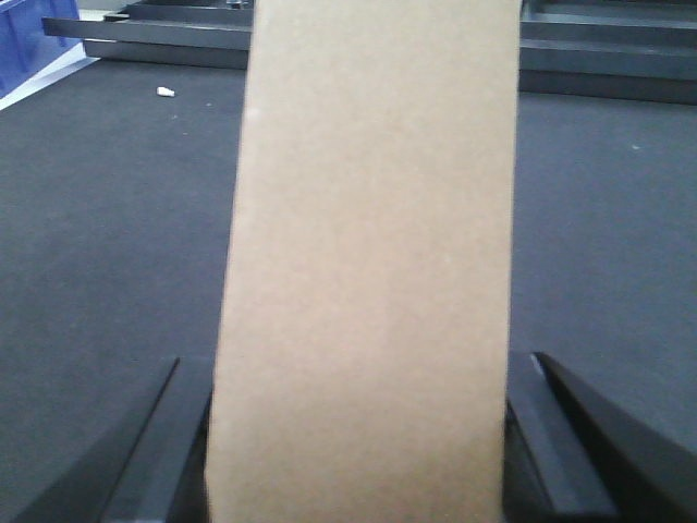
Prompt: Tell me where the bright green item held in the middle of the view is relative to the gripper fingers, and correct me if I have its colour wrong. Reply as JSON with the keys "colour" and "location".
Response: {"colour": "tan-brown, not bright green", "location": "between the gripper fingers"}

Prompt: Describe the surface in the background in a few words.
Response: A flat, dark grey surface

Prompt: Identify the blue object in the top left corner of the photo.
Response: It looks like part of a blue plastic bin.

Prompt: Depth-wise, point <185, 59> or point <190, 490>: which comes first? Return JSON.
Response: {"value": "point <190, 490>"}

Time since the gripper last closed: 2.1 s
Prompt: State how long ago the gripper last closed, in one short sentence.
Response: The gripper last closed 2.1 seconds ago.

